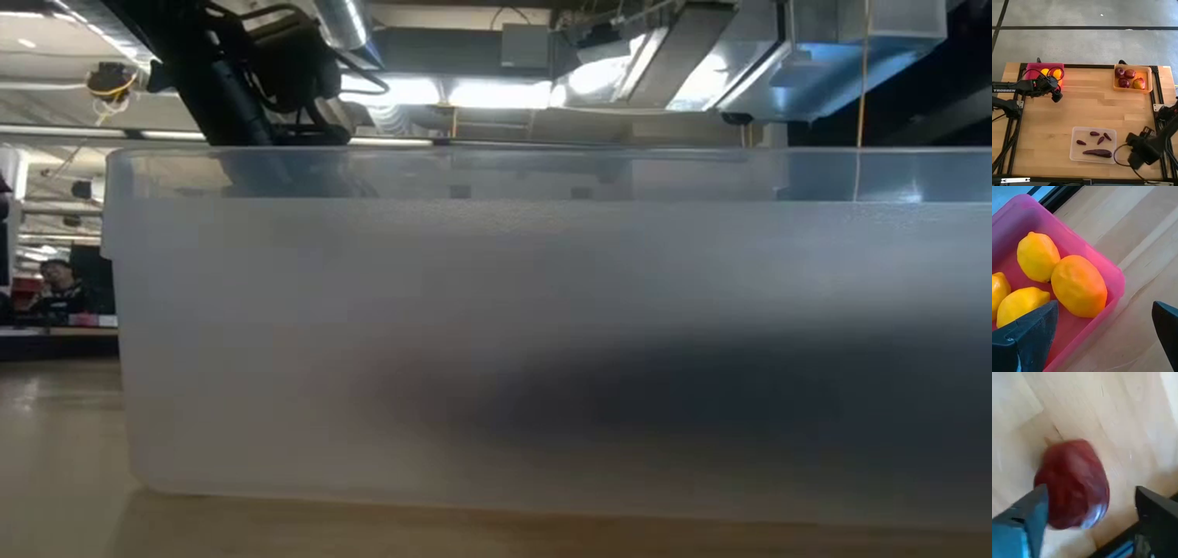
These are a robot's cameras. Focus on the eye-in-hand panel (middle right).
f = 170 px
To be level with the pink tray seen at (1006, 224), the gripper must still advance 138 millimeters.
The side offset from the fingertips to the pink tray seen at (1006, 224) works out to 123 millimeters to the left.
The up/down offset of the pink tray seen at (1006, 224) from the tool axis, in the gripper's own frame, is 50 millimeters up.
